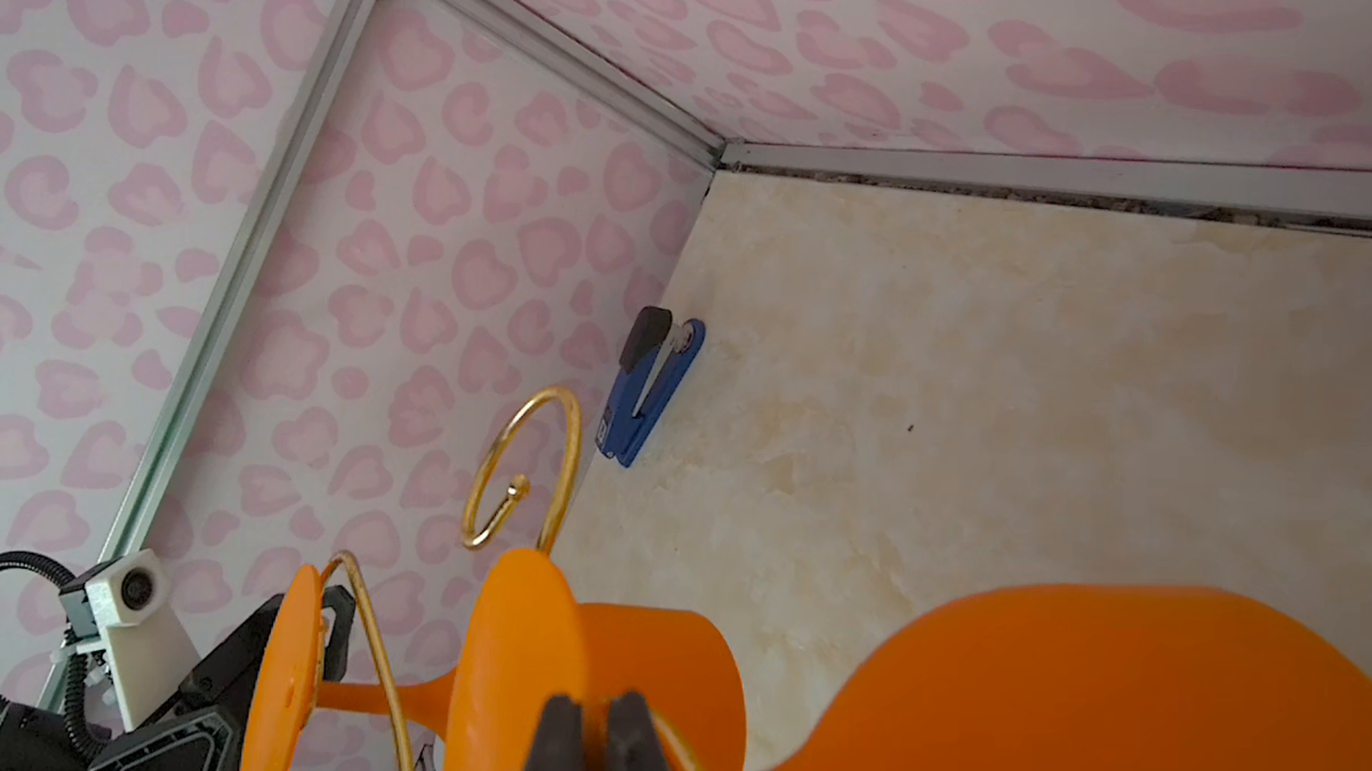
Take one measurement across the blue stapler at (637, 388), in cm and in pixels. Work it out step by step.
True size ≈ 13.8 cm
Endpoints: (602, 454), (673, 324)
Size in pixels = √((673 - 602)² + (454 - 324)²) = 148 px
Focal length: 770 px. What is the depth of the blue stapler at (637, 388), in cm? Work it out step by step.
Distance = focal length × true size / size in pixels = 770 × 13.8 / 148 = 71.8 cm
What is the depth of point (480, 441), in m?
0.860
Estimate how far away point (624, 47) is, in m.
0.722
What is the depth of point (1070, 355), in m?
0.424
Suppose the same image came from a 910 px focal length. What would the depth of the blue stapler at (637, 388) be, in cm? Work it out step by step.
Distance = focal length × true size / size in pixels = 910 × 13.8 / 148 = 84.9 cm
